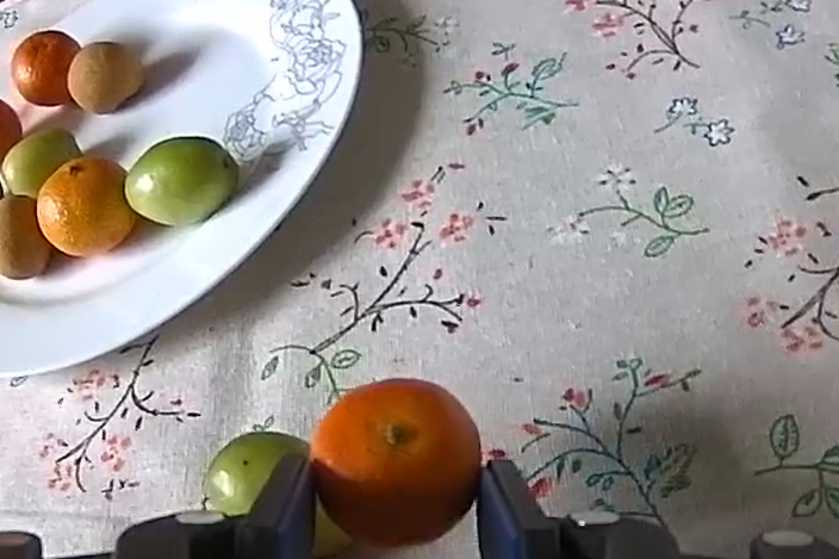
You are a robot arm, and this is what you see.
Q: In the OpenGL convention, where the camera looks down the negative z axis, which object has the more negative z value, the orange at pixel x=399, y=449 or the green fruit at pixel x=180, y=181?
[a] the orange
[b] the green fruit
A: b
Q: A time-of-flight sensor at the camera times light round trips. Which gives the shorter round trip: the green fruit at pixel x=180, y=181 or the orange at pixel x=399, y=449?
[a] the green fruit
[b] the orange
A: b
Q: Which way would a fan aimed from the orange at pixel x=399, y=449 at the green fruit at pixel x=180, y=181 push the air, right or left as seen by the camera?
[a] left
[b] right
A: a
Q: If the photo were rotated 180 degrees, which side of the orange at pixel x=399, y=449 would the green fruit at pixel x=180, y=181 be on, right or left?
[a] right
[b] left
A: a
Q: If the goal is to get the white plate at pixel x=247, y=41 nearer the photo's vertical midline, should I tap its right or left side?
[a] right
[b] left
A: b
